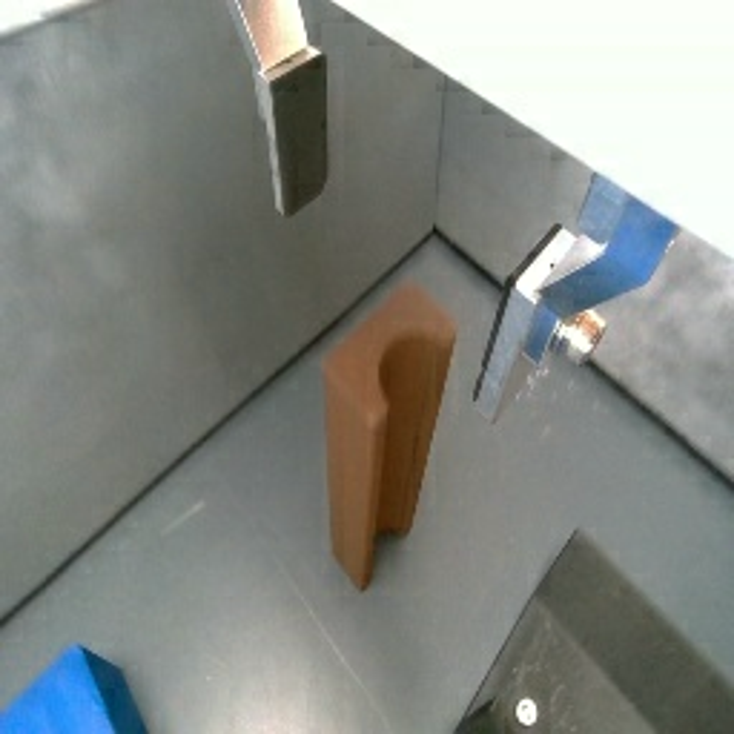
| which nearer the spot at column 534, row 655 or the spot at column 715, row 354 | spot at column 534, row 655 |
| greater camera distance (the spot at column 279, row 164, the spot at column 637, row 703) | spot at column 637, row 703 |
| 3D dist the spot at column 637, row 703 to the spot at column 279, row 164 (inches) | 10.9 |
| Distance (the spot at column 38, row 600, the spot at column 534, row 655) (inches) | 11.6 |
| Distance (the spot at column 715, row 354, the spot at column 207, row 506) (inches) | 14.1 |
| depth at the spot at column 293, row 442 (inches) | 12.7 |
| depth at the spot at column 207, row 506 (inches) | 11.8 |
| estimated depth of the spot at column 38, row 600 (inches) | 10.6 |
